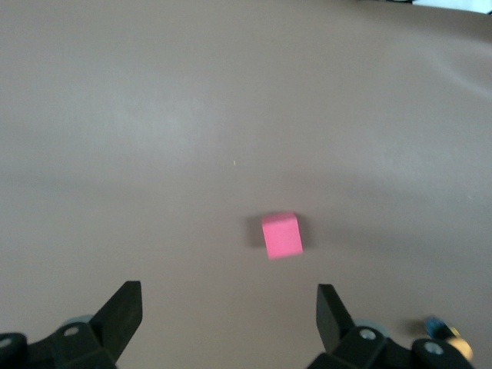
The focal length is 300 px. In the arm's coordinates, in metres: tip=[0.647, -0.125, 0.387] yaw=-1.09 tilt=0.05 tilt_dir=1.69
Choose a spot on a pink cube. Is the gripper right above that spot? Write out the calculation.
Pink cube: at (280, 227)
Spot straight below the gripper: (252, 205)
Error right in the picture ≈ 0.048 m
Error up in the picture ≈ -0.029 m
Picture right, in the arm's axes = (cos(yaw), sin(yaw)) = (cos(-1.09), sin(-1.09)) = (0.462, -0.887)
Picture up, in the arm's axes = (-sin(yaw), cos(yaw)) = (0.887, 0.462)
Move = error right * picture right + error up * picture up = 0.048 * (0.462, -0.887) + (-0.029) * (0.887, 0.462) = (-0.004, -0.056) m
New position = tip + move = (0.647, -0.125) + (-0.004, -0.056) = (0.643, -0.181) m
Length of the move = sqrt((-0.004)^2 + (-0.056)^2) = 0.056 m
Lined up (within 0.02 m)? 0.056 >= 0.02, so no
